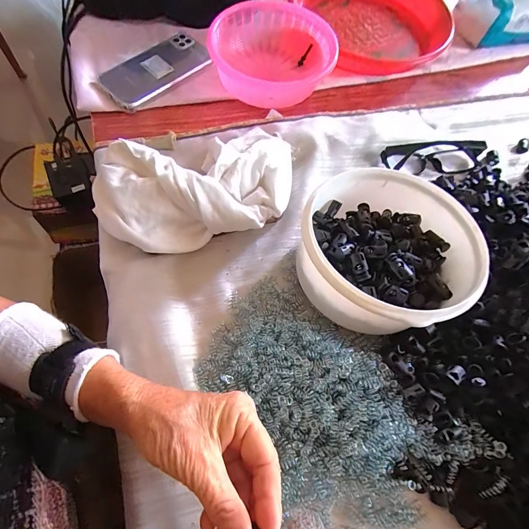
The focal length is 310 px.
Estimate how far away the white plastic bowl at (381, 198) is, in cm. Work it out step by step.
Edges: (296, 253), (489, 253)
Actual size ≈ 19.2 cm
Apparent size = 489 − 296 = 193 px
Depth = focal length × actual size / apparent size = 310 × 19.2 / 193 = 30.8 cm
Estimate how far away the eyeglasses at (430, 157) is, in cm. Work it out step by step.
Edges: (379, 155), (481, 155)
Actual size ≈ 13.1 cm
Apparent size = 481 − 379 = 102 px
Depth = focal length × actual size / apparent size = 310 × 13.1 / 102 = 39.8 cm
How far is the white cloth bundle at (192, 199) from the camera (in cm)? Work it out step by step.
Edges: (93, 198), (293, 181)
Actual size ≈ 22.4 cm
Apparent size = √((293 − 93)² + (198 − 181)²) = 201 px
Depth = focal length × actual size / apparent size = 310 × 22.4 / 201 = 34.5 cm
